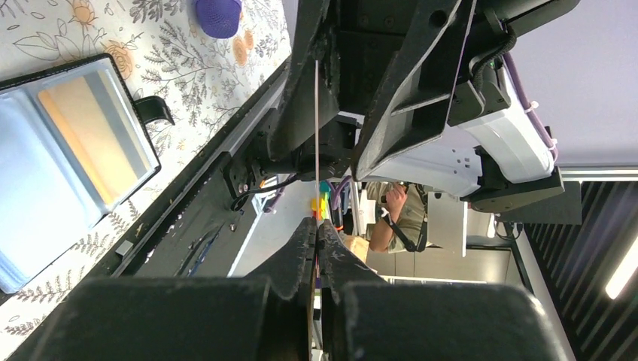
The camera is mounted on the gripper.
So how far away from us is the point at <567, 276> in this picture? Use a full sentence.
The point at <567, 276> is at a depth of 388.7 centimetres.
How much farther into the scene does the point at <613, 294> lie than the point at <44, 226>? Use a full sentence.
Seen from the camera, the point at <613, 294> lies further off than the point at <44, 226> by about 296.5 centimetres.
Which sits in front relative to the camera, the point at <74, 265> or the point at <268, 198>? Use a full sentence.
Between the point at <74, 265> and the point at <268, 198>, the one that comes first in depth is the point at <74, 265>.
